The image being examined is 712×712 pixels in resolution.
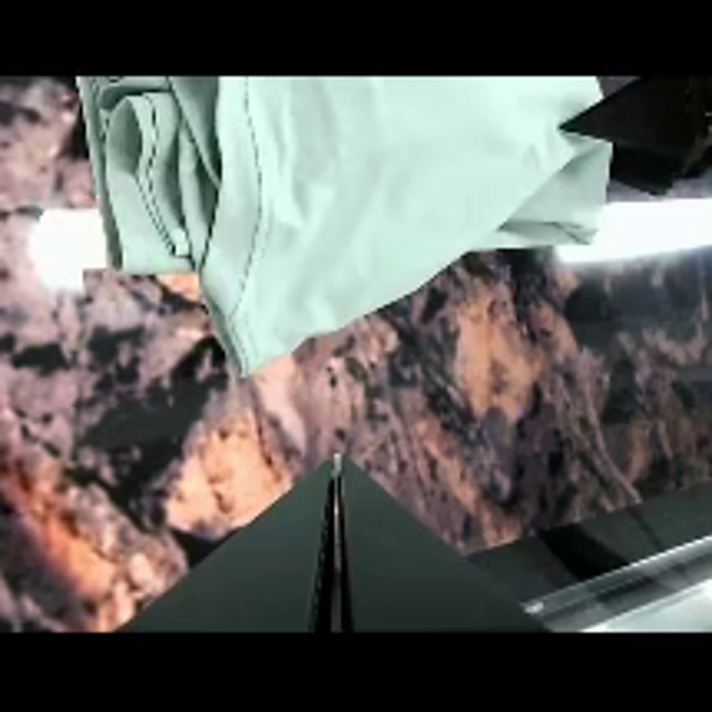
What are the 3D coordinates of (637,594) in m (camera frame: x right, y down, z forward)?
(0.211, 0.179, 0.600)

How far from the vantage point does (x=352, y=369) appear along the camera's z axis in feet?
1.739

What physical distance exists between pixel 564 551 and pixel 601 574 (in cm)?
3.5

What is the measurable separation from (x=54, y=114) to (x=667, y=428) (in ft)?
1.716

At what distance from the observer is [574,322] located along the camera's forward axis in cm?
62.7

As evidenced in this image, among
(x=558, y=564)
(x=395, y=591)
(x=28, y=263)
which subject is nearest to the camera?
(x=395, y=591)

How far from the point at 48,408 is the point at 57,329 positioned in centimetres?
4.4

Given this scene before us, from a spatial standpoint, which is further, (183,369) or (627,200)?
(627,200)

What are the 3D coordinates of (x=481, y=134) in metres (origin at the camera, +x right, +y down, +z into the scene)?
(0.074, -0.130, 0.471)

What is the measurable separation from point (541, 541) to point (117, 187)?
1.286 feet

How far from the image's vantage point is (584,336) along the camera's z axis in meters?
0.632

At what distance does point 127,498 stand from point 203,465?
0.160 feet

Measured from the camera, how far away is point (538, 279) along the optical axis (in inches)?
24.09

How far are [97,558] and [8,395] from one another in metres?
0.104

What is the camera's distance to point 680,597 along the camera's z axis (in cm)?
61.4

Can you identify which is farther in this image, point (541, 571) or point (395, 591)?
point (541, 571)

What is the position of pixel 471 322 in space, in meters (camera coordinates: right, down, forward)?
(0.084, -0.024, 0.580)

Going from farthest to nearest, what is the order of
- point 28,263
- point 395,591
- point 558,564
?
point 558,564, point 28,263, point 395,591

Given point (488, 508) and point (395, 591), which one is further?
point (488, 508)

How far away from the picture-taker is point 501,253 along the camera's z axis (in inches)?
23.49

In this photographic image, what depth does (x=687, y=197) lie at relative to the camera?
0.697 meters

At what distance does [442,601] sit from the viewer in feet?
0.366

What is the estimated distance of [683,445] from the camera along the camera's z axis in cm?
67.8
